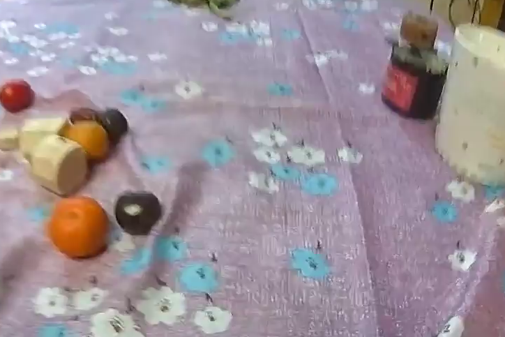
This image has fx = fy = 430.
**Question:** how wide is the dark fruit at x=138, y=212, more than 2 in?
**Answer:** no

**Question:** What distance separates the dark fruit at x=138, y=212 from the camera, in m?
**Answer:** approximately 0.251 m

